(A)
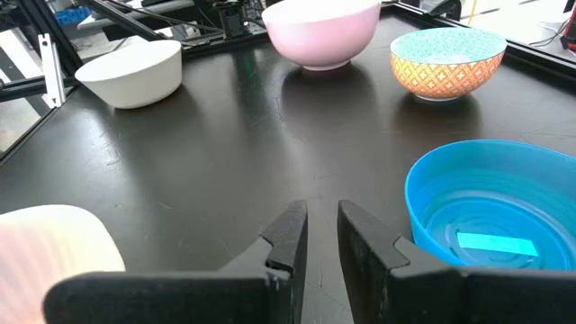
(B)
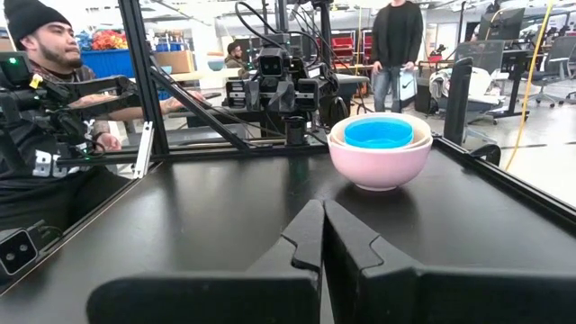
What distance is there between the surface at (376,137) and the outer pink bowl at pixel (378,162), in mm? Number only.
147

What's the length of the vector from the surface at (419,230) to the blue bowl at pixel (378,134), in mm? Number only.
240

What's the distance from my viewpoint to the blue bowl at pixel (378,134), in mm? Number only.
588

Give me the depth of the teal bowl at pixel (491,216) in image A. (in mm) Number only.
199

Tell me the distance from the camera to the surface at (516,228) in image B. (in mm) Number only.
392

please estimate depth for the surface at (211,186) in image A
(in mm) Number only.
292

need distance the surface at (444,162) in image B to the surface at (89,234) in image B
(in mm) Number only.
668

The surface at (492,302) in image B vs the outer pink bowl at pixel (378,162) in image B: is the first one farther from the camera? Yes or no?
no

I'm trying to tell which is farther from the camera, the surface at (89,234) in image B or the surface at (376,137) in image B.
surface at (376,137) in image B

